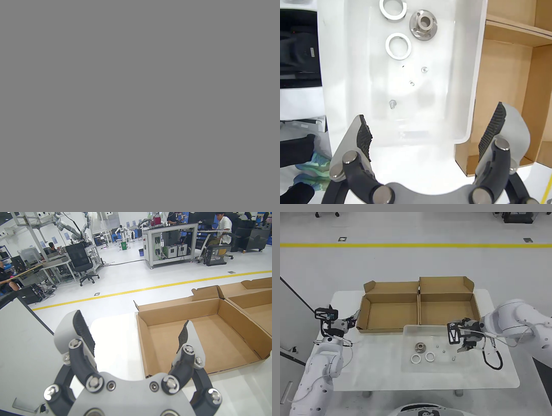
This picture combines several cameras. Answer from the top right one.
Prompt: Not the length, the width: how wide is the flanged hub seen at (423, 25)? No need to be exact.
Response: 5cm

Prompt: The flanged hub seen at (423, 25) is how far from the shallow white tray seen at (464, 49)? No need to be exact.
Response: 9cm

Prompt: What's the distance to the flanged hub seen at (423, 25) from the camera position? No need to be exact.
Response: 25cm

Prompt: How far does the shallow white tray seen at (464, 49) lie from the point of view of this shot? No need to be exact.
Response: 26cm

